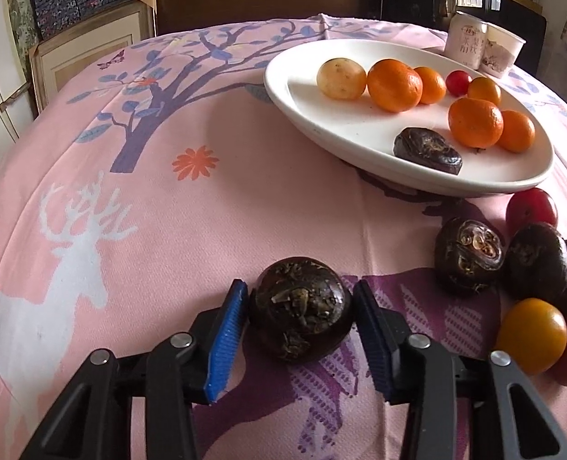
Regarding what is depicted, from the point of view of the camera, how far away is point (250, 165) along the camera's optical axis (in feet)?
0.582

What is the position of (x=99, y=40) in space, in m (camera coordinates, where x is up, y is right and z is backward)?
(0.721, -0.732, -0.731)

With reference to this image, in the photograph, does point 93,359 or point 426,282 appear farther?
point 426,282

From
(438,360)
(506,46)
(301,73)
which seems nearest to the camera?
(438,360)

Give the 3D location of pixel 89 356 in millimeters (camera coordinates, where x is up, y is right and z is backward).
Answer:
(-40, -62, -67)

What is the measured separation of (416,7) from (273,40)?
0.861 m

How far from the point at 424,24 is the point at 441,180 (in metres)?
1.127

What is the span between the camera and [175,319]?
120mm

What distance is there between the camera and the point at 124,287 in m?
0.129

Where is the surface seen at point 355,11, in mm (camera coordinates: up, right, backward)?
(842, 263, -819)

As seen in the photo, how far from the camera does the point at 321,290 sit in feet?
0.333

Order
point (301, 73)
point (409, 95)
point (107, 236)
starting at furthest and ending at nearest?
point (301, 73) > point (409, 95) > point (107, 236)

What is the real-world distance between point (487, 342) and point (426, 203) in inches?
3.54

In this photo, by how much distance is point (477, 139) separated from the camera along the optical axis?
0.521 ft

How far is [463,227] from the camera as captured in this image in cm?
12.0

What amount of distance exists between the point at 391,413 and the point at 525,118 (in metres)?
0.235

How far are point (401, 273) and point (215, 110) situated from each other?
194 mm

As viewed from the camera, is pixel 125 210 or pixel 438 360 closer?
pixel 438 360

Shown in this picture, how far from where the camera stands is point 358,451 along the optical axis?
0.084 meters

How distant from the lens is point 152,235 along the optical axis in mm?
148

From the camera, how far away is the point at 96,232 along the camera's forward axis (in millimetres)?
149

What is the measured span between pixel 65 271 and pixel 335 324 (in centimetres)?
15.5

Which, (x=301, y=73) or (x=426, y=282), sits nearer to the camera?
(x=426, y=282)
